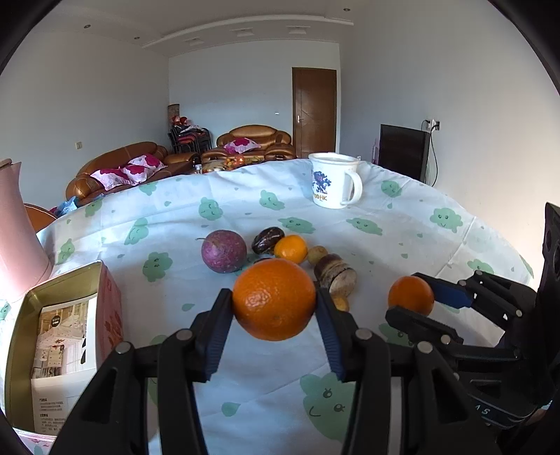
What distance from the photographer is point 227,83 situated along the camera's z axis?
3.348m

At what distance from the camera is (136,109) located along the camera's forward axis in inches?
101.63

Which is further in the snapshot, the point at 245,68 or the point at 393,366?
the point at 245,68

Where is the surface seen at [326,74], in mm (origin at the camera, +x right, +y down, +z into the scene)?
(1031, -3247, 3205)

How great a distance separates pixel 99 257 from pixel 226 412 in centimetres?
31.3

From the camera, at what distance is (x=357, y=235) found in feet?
1.028

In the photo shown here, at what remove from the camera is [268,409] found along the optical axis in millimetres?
115

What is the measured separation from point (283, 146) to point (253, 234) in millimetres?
3392

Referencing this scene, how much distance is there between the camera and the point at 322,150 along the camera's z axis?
402.5 centimetres

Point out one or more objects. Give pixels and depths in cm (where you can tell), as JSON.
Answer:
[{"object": "dark wrinkled fruit", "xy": [266, 240], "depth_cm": 25.7}, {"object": "purple passion fruit", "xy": [224, 250], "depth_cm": 22.1}, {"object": "small yellow-green fruit", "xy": [316, 254]}, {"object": "small tangerine", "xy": [290, 249], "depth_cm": 24.2}, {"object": "white mug", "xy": [334, 180], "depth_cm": 36.9}, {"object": "open gold tin box", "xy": [52, 347]}]

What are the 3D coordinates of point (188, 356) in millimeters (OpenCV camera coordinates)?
(-33, 45, 69)

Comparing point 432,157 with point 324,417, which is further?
point 432,157

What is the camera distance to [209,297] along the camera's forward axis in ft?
0.692

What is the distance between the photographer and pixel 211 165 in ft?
7.047

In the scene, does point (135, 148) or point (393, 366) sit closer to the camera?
point (393, 366)

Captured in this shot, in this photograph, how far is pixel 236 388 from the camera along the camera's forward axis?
12.9cm

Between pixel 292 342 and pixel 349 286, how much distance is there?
81mm

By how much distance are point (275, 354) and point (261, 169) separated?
15.48 inches
